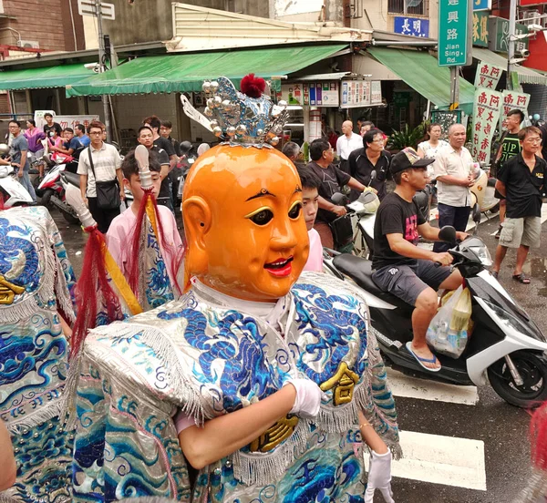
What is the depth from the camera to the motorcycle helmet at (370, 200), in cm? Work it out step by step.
Edge pixels: (363, 191), (375, 211)
Actual size parallel to the image plane ≈ 20.9 cm
Size in pixels = √((375 - 363)² + (211 - 191)²) = 23 px
Focal length ≈ 590 px
Distance = focal length × actual size / size in pixels = 590 × 20.9 / 23 = 536.1 cm
